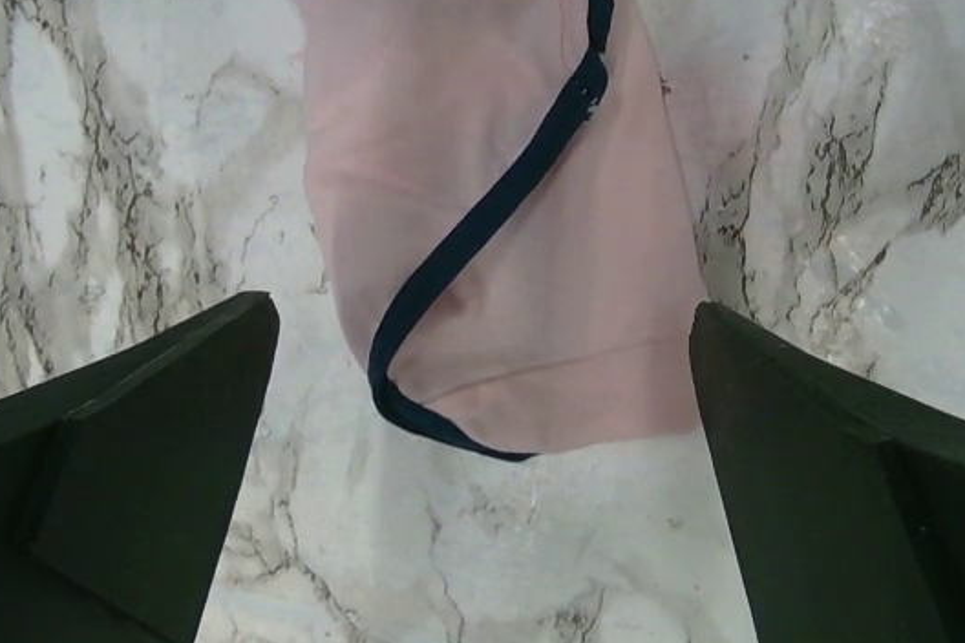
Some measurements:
how far in front of the tool tip is the garment at (498,203), along the approach
[A] 9.8 centimetres [B] 16.2 centimetres [C] 3.5 centimetres [D] 5.9 centimetres
C
how much to nudge the hand left or right for the garment at (498,203)
right: 0.5 centimetres
